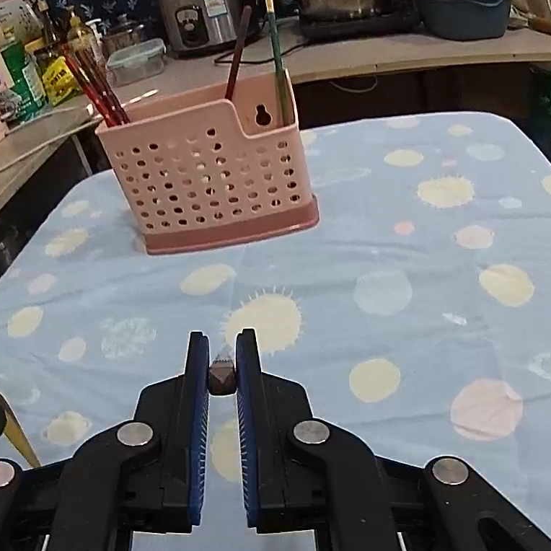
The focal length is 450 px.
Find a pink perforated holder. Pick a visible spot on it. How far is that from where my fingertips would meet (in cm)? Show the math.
Where the fingertips would meet: at (228, 360), depth ~ 12.9 cm
Pink perforated holder: at (213, 184), depth ~ 41.6 cm
Ahead = object depth - fingertip depth = 41.6 - 12.9 = 28.7 cm
Right of the fingertips ~ -1.1 cm
Down from the fingertips ~ -8.5 cm
Distance = sqrt(ahead**2 + right**2 + down**2) = sqrt(28.7**2 + (-1.1)**2 + (-8.5)**2) = 30.0 cm
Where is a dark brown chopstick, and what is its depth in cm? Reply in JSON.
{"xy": [221, 376], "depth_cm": 11.5}
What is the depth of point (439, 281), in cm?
32.5
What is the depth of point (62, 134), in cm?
75.2
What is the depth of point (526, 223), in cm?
34.4
